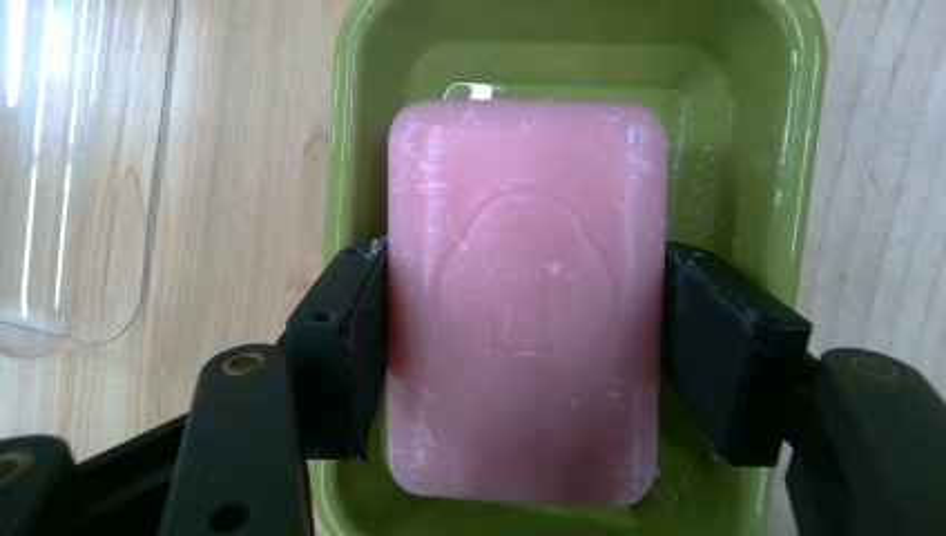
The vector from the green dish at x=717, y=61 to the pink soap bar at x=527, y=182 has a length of 55 millimetres.
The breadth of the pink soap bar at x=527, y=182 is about 45 millimetres.
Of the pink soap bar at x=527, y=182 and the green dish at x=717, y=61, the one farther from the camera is the green dish.
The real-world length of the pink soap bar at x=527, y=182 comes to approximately 65 millimetres.
